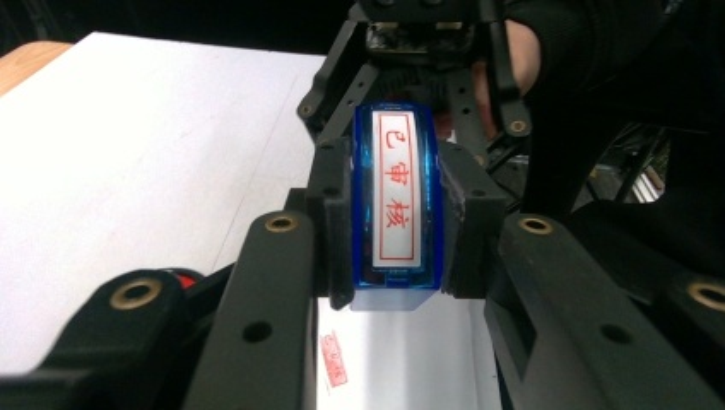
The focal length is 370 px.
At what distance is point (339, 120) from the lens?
170 millimetres

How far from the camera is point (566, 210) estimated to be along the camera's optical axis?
443 mm

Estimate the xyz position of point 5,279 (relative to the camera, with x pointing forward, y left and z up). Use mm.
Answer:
(256, 247, -51)

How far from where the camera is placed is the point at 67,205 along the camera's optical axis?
0.303m

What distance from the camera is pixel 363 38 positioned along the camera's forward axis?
0.613ft

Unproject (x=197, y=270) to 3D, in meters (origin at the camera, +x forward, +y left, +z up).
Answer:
(0.268, 0.120, -0.048)

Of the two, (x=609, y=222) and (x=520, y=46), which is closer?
(x=520, y=46)

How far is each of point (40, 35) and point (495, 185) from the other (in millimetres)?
1500

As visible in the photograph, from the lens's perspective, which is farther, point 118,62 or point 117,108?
point 118,62

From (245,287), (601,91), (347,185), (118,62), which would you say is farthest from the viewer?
(118,62)

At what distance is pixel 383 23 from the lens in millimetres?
178

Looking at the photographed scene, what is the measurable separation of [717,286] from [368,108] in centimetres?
8.5

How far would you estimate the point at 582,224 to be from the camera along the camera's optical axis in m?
0.326

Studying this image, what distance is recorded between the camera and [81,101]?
0.403 meters

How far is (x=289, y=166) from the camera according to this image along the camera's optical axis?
350 millimetres

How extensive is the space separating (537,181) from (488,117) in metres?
0.298

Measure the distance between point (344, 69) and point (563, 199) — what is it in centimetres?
34.8

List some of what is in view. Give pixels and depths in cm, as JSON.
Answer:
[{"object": "translucent blue stamp", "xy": [394, 187], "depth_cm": 9.7}]
